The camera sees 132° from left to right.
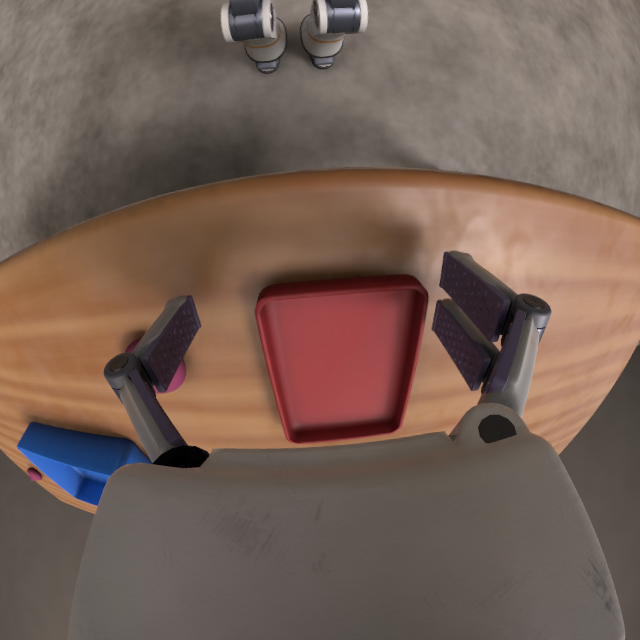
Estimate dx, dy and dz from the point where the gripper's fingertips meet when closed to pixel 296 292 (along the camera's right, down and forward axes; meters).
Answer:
(-0.010, -0.004, 0.001)

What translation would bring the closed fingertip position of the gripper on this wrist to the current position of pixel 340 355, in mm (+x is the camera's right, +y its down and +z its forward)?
(14, 32, 42)

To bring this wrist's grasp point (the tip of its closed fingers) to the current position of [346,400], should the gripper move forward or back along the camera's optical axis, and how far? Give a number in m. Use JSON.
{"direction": "forward", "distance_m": 0.067}

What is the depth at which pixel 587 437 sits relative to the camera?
1.08m

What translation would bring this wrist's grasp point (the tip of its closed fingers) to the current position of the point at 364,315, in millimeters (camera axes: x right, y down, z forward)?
(27, 7, 27)

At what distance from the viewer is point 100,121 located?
1.928 ft

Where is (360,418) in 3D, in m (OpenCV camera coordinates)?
(0.032, 0.079, 0.210)

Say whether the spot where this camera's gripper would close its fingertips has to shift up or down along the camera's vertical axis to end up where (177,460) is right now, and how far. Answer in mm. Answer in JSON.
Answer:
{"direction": "down", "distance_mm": 40}

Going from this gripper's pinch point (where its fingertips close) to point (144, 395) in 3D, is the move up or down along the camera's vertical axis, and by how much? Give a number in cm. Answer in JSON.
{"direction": "down", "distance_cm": 3.2}

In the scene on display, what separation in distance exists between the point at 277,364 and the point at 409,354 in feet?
0.27

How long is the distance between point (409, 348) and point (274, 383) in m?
0.09

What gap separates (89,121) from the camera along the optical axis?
0.57 meters

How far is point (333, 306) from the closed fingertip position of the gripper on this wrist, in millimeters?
24

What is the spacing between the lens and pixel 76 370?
171 mm

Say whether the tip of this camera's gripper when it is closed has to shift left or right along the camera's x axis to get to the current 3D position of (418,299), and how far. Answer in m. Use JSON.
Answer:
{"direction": "right", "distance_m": 0.055}

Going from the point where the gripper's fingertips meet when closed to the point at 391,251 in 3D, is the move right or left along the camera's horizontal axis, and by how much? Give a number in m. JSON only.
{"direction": "right", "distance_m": 0.039}

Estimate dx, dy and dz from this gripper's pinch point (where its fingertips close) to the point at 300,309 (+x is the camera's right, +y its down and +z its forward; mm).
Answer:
(-9, 4, 22)

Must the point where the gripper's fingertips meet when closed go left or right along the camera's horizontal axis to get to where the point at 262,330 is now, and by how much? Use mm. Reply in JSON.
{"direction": "left", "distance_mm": 28}

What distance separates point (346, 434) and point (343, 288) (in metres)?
0.13

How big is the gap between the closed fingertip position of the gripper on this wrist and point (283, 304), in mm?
27
